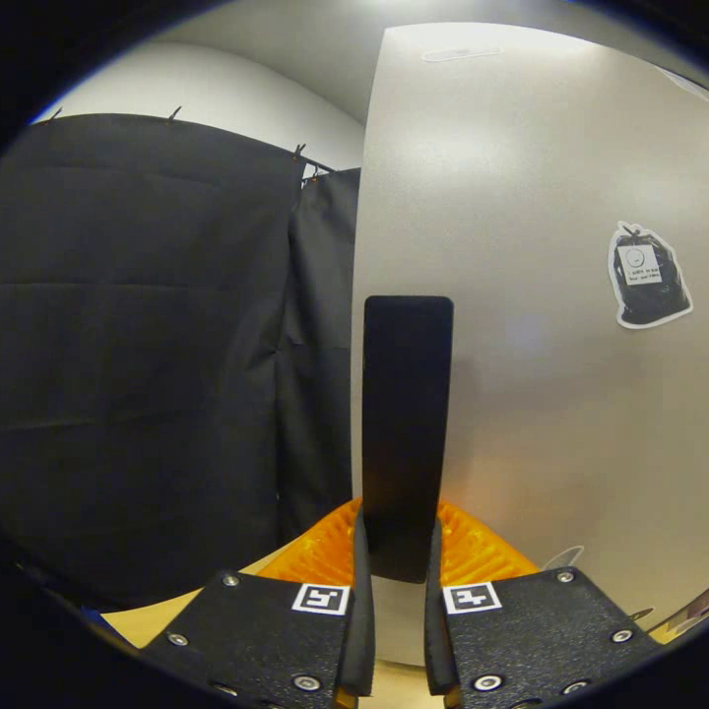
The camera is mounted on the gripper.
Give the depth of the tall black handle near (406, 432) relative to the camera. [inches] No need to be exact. That's 4 inches.
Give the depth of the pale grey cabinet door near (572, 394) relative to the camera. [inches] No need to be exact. That's 5 inches.
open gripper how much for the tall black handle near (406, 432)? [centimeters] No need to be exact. Just about 3 centimeters.
